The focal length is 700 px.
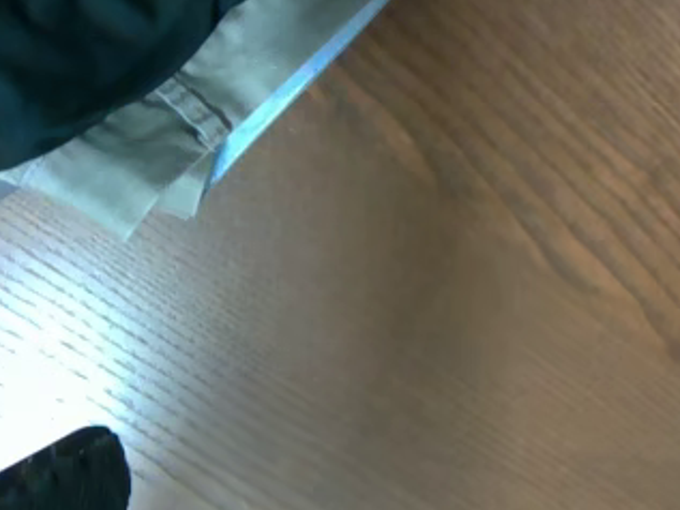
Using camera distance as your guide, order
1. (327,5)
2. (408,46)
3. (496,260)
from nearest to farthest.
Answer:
(327,5) → (408,46) → (496,260)

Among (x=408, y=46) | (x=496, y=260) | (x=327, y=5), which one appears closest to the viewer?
(x=327, y=5)

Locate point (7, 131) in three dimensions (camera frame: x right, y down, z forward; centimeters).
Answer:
(-9.3, -3.6, 21.4)

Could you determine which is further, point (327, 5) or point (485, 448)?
point (485, 448)

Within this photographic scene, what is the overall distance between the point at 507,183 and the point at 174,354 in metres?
0.170

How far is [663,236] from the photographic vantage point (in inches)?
13.70

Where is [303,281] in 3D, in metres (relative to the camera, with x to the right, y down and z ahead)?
(-0.015, 0.012, 0.323)

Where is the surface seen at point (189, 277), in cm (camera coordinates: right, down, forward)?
(-6.3, 0.9, 31.5)

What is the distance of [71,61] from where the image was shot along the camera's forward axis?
22.0cm

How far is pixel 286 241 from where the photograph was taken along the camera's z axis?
1.045ft

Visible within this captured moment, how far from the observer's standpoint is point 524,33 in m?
0.316

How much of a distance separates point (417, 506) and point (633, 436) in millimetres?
125

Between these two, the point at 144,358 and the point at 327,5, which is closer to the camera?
the point at 327,5

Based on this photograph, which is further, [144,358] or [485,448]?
[485,448]

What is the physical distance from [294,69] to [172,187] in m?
0.064

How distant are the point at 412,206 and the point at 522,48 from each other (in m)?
0.092

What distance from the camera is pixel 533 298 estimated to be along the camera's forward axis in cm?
34.2

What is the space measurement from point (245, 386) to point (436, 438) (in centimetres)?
9.7

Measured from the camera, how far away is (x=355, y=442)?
34.2cm

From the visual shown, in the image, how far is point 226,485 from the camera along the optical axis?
1.098 ft

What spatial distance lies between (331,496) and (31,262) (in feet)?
0.555

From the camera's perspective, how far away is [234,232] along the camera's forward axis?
314 mm

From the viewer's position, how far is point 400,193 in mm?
322
